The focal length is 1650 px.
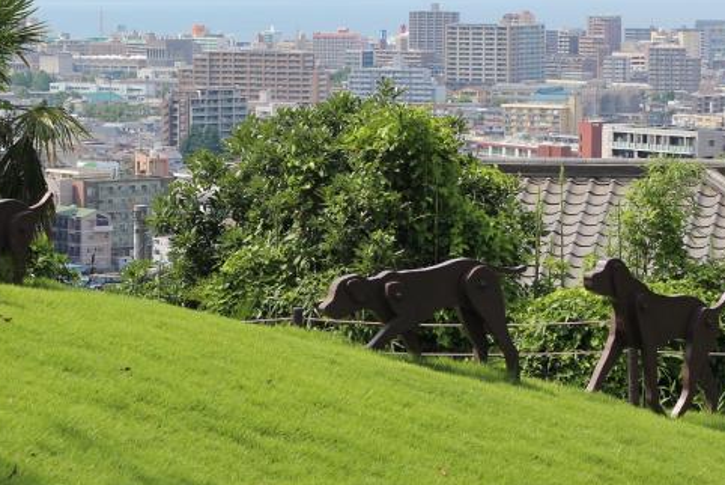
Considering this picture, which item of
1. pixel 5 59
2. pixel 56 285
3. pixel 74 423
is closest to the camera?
pixel 74 423

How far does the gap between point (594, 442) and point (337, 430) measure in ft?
6.40

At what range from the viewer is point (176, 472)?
22.2 ft

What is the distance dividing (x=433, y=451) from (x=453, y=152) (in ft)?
27.8

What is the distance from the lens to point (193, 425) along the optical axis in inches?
295

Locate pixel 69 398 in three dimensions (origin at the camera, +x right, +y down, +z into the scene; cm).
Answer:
(-131, 69, 739)

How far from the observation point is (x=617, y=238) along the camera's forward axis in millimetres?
17310

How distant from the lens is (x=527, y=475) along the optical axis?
27.0 ft

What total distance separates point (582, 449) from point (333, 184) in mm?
7760

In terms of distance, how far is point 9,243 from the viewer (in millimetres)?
10451

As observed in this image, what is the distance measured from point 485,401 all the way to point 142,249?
44.9m

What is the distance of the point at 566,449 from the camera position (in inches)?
354

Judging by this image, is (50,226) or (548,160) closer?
(50,226)

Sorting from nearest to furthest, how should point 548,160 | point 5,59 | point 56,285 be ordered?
1. point 56,285
2. point 5,59
3. point 548,160

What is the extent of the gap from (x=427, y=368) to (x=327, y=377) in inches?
68.1

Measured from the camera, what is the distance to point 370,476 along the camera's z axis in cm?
748

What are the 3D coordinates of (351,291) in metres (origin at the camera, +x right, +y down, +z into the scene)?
(-0.07, 0.31, 10.52)

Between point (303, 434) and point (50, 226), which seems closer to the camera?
point (303, 434)

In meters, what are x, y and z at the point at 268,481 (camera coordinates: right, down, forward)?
(-0.40, 1.01, 7.03)

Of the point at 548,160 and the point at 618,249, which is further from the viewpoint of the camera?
the point at 548,160

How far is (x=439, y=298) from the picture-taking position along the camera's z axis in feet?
35.6

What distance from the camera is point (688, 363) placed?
11429mm

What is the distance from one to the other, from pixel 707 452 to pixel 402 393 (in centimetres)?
198
